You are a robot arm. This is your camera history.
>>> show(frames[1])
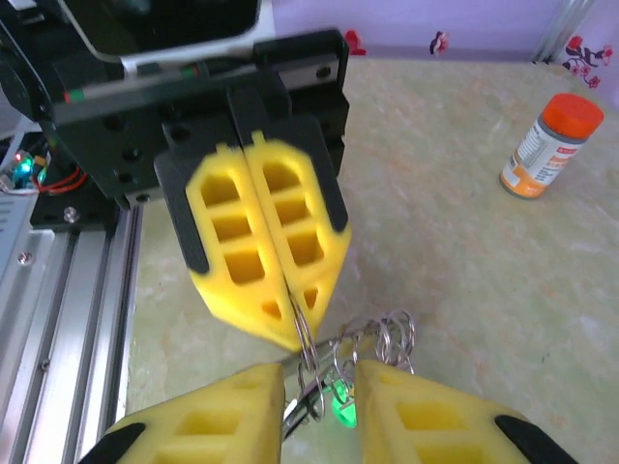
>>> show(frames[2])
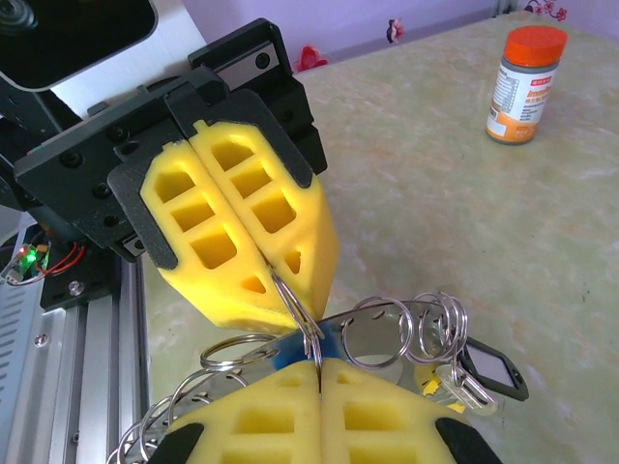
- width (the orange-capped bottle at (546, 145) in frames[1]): 0.052 m
